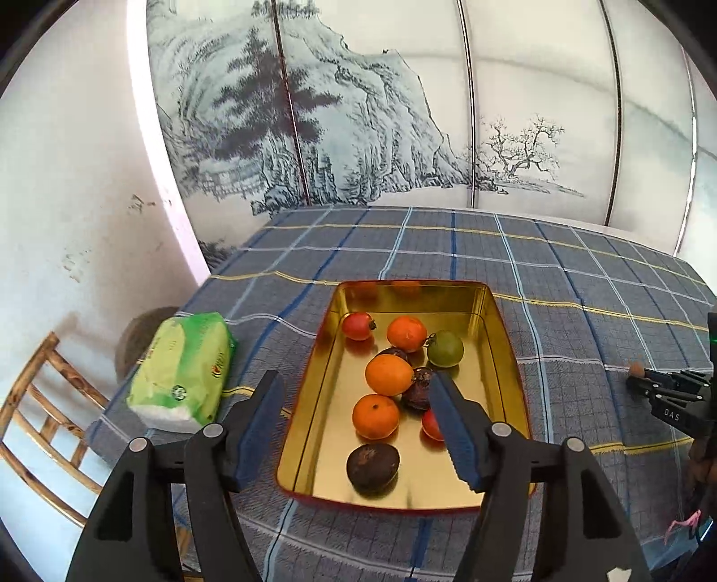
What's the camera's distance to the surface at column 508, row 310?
Approximately 12.5 inches
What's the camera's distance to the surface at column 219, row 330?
Approximately 11.1 inches
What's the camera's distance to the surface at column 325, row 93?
Approximately 22.8 inches
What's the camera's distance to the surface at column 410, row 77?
Approximately 20.8 inches
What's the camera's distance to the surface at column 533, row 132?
Approximately 21.1 inches
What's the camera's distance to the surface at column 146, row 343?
Approximately 28.0 inches
